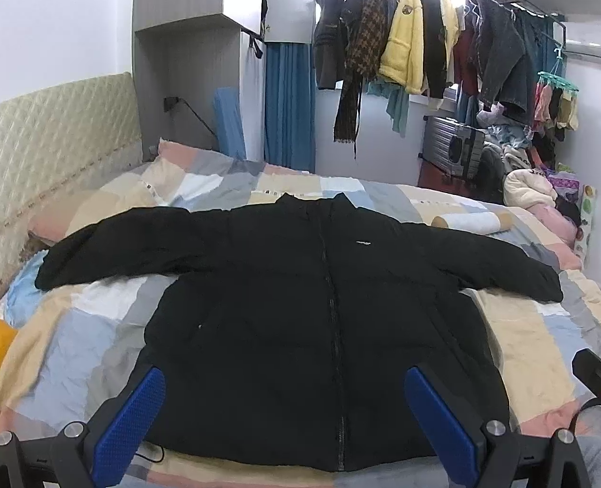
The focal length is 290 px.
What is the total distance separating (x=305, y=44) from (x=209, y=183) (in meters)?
1.667

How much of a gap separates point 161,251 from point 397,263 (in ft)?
1.678

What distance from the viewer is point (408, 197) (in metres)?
1.065

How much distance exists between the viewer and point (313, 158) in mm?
2498

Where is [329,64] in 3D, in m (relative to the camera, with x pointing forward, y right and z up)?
(1.596, 0.193, 1.147)

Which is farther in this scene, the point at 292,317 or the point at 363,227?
the point at 363,227

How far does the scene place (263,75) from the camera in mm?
1951

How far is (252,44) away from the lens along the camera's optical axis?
58.98 inches

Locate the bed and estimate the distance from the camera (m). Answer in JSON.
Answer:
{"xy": [67, 344], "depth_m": 0.392}

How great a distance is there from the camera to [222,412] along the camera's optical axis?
29.7 centimetres

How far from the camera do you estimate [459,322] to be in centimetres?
45.7

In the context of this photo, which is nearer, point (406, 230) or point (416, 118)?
point (406, 230)

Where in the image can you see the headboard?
[6, 179]

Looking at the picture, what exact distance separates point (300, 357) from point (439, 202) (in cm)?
93.8

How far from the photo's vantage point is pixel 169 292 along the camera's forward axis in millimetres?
474

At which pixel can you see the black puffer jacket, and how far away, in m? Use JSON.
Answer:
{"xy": [328, 330], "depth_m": 0.425}

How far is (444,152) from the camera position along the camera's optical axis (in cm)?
200.7

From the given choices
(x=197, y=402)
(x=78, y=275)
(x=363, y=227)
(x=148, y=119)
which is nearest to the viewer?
(x=197, y=402)

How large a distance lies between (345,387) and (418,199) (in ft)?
2.959

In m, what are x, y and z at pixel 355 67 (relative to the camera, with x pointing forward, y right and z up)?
(1.197, 0.270, 0.853)
